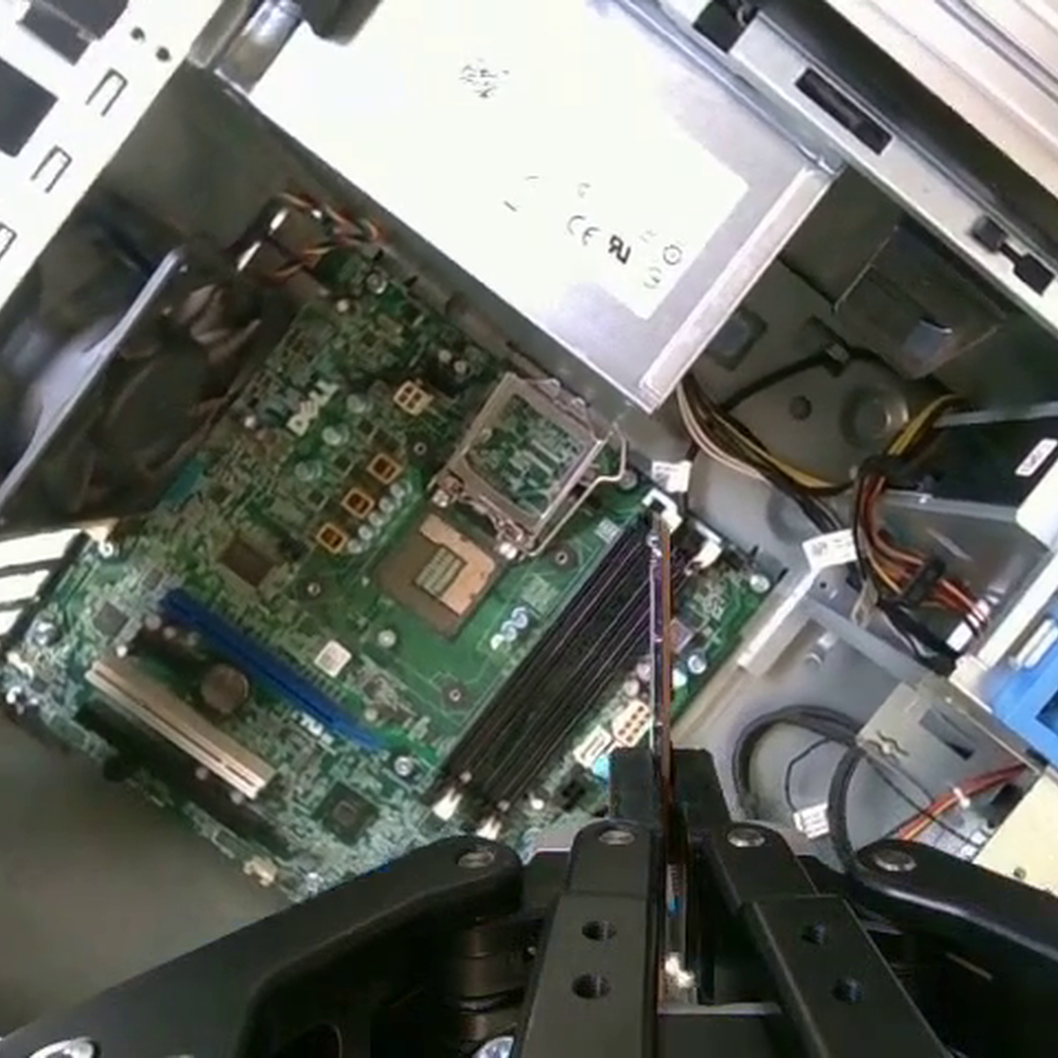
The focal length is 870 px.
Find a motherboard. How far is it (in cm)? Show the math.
Position in the image: (362, 649)
Edge pixels: (211, 841), (571, 397)
Size in pixels = √((571 - 211)² + (841 - 397)²) = 572 px
Actual size ≈ 24.9 cm
Distance = focal length · actual size / size in pixels = 870 · 24.9 / 572 = 37.9 cm
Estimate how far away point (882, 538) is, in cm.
37.3
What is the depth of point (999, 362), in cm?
27.6
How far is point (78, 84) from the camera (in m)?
0.200
